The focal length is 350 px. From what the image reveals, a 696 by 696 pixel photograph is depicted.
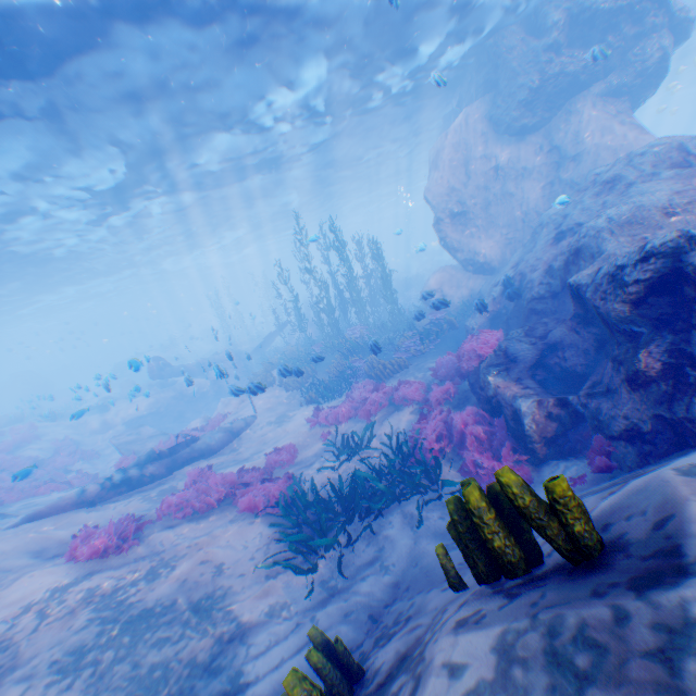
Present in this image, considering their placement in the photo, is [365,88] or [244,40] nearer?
[244,40]

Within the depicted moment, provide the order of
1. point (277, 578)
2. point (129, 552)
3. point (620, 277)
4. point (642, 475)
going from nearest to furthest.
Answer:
1. point (642, 475)
2. point (620, 277)
3. point (277, 578)
4. point (129, 552)

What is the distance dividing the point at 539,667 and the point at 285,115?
20.2 m

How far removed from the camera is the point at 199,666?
5004 mm

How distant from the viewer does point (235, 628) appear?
550 centimetres

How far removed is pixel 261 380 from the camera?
19203 mm

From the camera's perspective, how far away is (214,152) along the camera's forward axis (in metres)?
18.1

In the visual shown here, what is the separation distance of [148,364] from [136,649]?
876 inches

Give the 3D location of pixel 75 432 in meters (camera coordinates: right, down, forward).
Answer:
(-18.37, 5.68, 23.47)

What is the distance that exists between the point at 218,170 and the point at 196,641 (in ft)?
71.8

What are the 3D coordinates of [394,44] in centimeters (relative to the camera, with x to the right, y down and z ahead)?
(186, -1223, 1400)

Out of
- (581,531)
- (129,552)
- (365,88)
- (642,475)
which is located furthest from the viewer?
(365,88)

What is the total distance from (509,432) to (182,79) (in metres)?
15.1

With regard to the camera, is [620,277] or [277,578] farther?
[277,578]

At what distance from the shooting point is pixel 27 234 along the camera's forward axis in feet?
67.2

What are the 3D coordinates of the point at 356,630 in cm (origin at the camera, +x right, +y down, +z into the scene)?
(11, 397, 489)

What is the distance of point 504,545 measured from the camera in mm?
2295

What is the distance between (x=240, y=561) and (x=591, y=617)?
7.01 m

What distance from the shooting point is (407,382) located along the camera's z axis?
11406mm

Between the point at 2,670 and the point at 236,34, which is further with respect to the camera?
the point at 236,34

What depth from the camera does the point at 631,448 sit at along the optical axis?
16.5 feet

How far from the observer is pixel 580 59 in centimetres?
1406

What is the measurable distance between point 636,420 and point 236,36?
47.5ft
